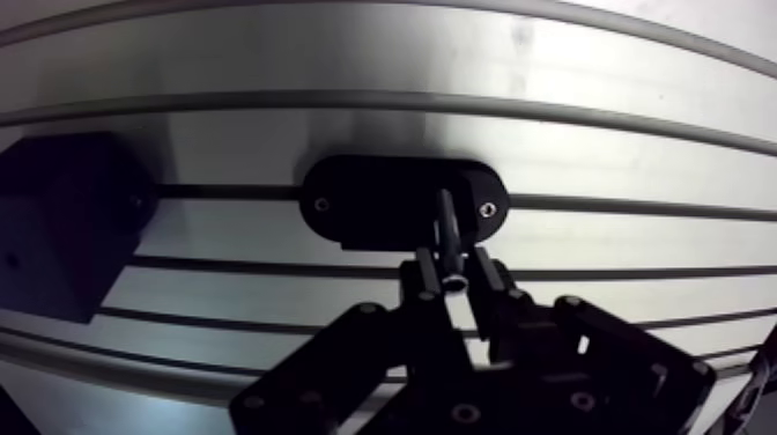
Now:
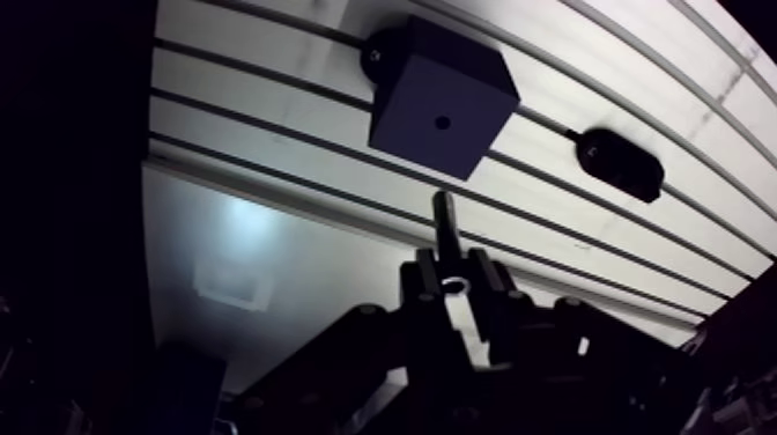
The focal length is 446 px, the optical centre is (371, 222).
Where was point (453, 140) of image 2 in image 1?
[33, 277]
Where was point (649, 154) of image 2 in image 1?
[449, 160]
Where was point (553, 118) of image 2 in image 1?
[233, 182]
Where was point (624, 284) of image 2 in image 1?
hidden
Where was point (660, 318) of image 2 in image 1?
hidden
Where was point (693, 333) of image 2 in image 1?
[748, 375]
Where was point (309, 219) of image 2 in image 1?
[103, 385]
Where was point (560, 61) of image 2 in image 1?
[191, 96]
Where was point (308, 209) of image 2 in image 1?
[100, 375]
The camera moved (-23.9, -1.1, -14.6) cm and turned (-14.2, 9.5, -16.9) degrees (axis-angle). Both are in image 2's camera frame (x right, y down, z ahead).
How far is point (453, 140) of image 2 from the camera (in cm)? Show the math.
Same point in image 1: (33, 277)
Lens distortion: too large to triangulate
Depth by eye ≈ 28.1 cm
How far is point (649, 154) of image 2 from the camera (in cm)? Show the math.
Same point in image 1: (449, 160)
Lens distortion: too large to triangulate
Depth by eye ≈ 35.0 cm
